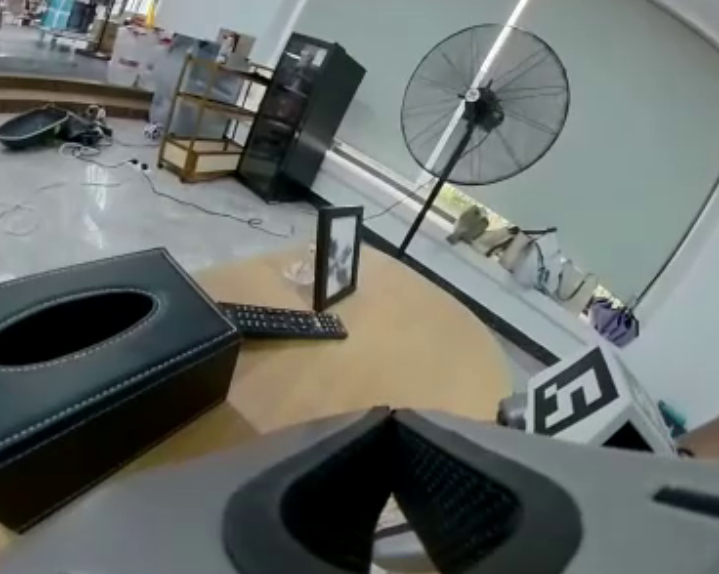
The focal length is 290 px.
- the spot at <378, 86> distance from viewpoint: 1.95 metres.
- estimated 3D distance, the spot at <378, 86> to the spot at <260, 313>: 2.24 metres.
- distance from the spot at <512, 245> to the spot at <569, 395>: 1.78 metres.
- estimated depth of the spot at <319, 59>: 1.46 metres.
- distance camera to the spot at <260, 313>: 0.37 metres.
